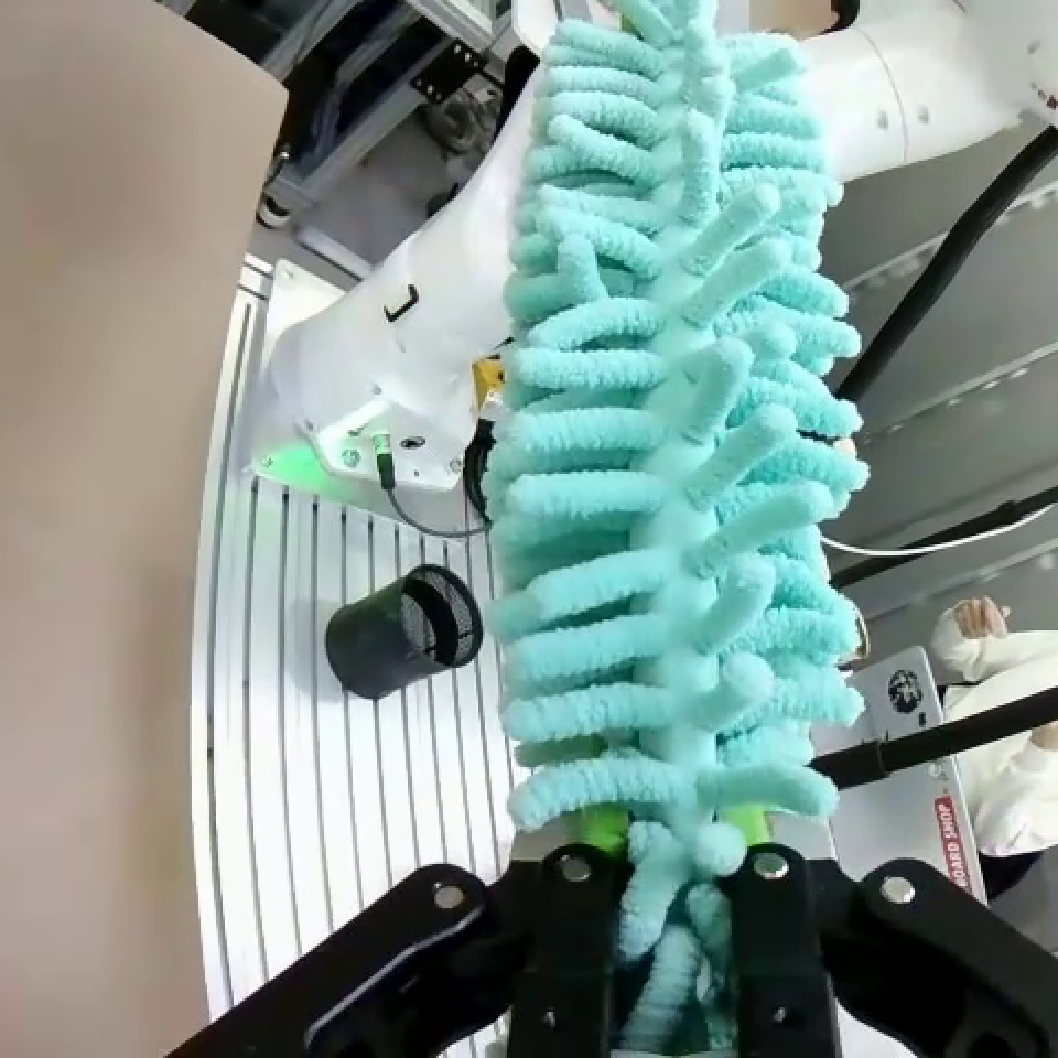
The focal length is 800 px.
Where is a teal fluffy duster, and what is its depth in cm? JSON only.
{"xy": [662, 483], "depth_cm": 11.9}
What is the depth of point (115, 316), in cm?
38.4
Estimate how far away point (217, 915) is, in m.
0.440
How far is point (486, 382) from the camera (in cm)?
69.6
